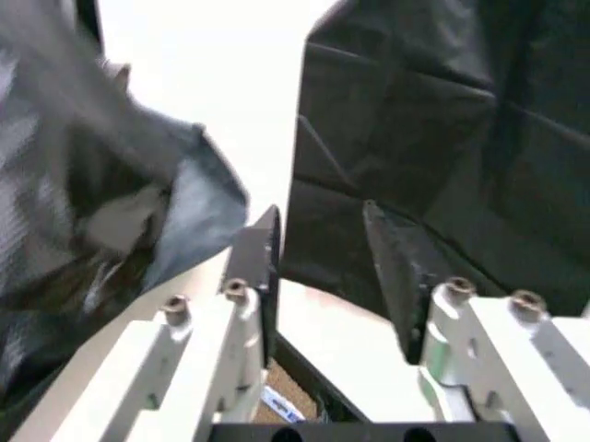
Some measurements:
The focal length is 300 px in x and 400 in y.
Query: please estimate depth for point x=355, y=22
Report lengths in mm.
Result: 287
